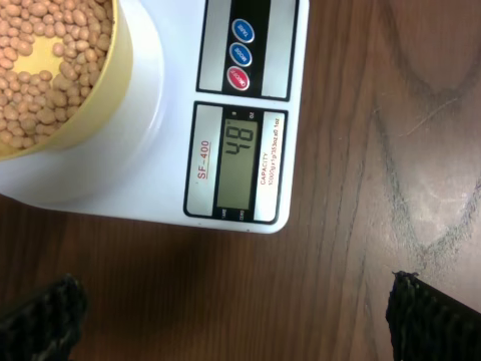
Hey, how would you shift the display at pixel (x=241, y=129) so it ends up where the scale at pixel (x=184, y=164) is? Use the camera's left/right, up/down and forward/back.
Left 3.3 cm, down 2.1 cm and back 0.2 cm
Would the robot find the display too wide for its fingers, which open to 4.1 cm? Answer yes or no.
No
